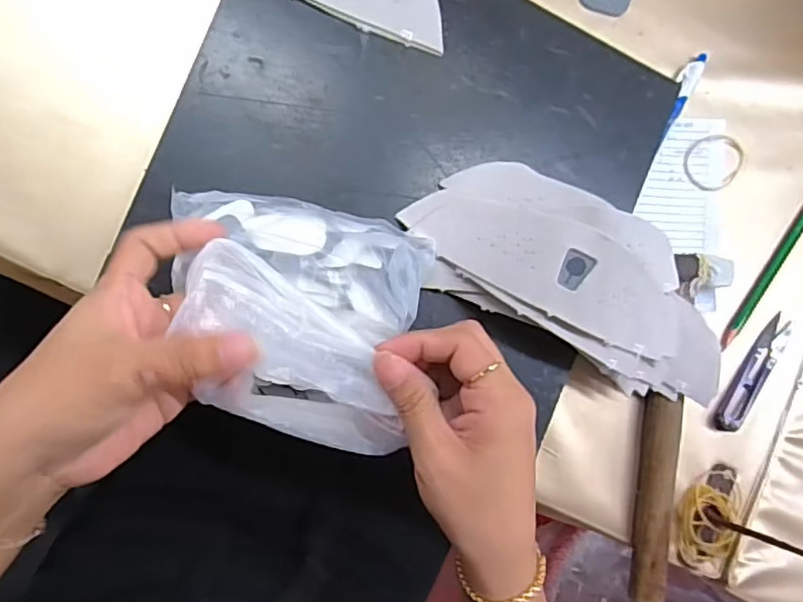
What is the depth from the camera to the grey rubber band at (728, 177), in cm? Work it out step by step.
Opposite edges: (682, 163), (744, 163)
Physical span parallel to the image plane: about 4.6 cm
Apparent span = 744 - 682 = 62 px
Focal length: about 590 px
Depth = focal length * physical span / apparent span = 590 * 4.6 / 62 = 43.8 cm
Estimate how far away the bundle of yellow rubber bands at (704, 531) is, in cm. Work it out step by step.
Opposite edges: (718, 464), (712, 578)
Physical span parallel to the image plane: about 8.6 cm
Apparent span = sqrt((718 - 712)^2 + (578 - 464)^2) = 114 px
Depth = focal length * physical span / apparent span = 590 * 8.6 / 114 = 44.5 cm
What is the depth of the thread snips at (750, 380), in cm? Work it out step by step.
Opposite edges: (780, 313), (714, 429)
Physical span parallel to the image plane: about 10.2 cm
Apparent span = sqrt((780 - 714)^2 + (429 - 313)^2) = 133 px
Depth = focal length * physical span / apparent span = 590 * 10.2 / 133 = 45.2 cm
